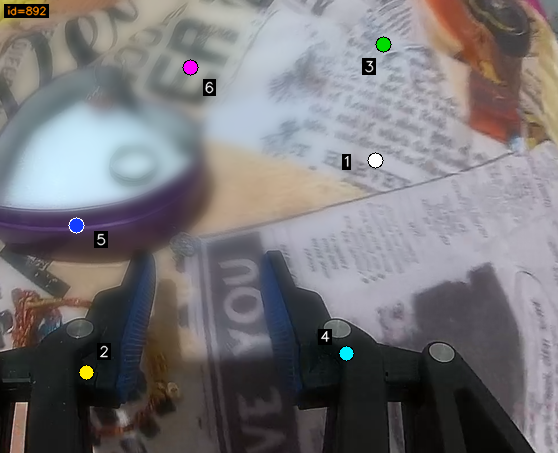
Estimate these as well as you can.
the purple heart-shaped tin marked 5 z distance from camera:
4.7 in
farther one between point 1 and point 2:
point 1
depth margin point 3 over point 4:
5.4 in
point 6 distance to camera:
7.9 in
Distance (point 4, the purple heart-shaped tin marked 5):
4.1 in
